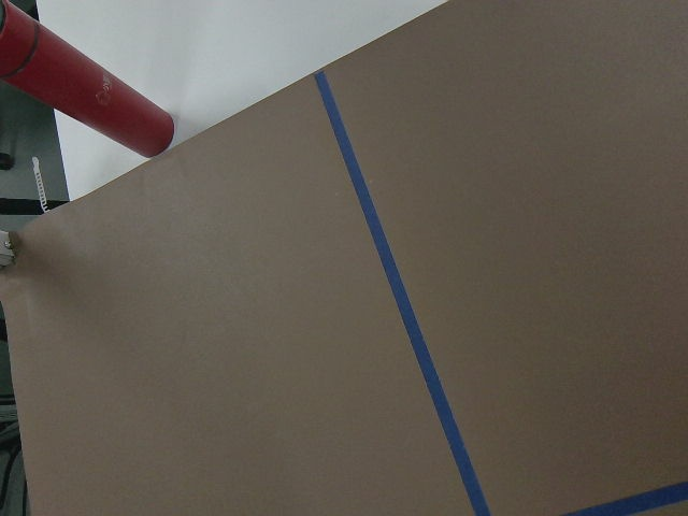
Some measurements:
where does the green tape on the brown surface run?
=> the tape is blue, not green; one strip runs from the top middle down to the bottom
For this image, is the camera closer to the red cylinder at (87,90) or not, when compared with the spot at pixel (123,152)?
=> Yes
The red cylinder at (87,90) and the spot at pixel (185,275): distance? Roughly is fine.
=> 225 mm
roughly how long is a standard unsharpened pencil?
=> about 19 cm
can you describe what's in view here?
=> most of the view is a flat brown surface with strips of tape stuck on it. a cylinder lies on a white area near one corner, and some dark cables and equipment show along the edge.
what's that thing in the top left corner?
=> it's a red cylinder with a small faint logo on its side.
